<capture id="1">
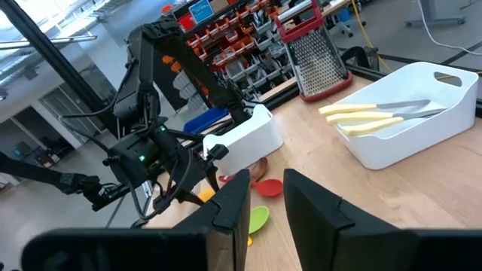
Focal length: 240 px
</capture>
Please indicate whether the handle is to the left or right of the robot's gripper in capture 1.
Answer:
right
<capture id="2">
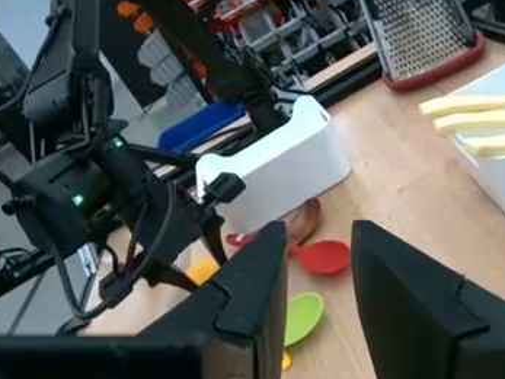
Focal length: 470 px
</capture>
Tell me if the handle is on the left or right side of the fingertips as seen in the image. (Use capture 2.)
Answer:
right
